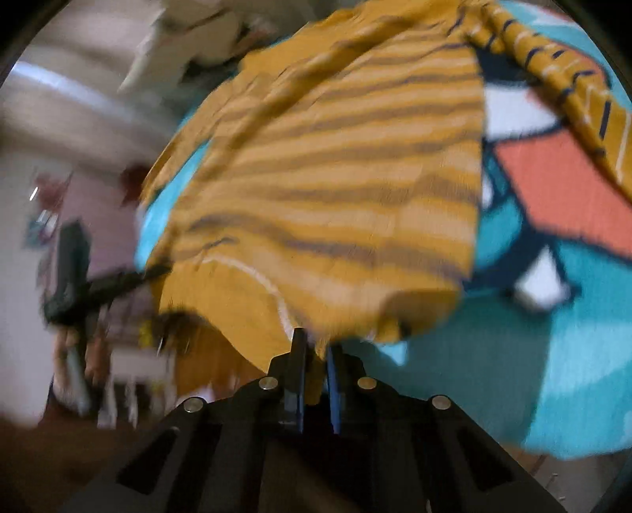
**Of the two, the spot at (138, 124) and the spot at (442, 404), which one is farther back?**
the spot at (138, 124)

**Tell me the distance between the camera and the sweater @ (336, 178). Answer "none" if you can't see it.**
approx. 17 cm

**Can you tell me whether the spot at (420, 350) or the spot at (228, 175) is closer to the camera?**
the spot at (420, 350)

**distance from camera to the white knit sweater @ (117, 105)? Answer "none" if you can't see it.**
none

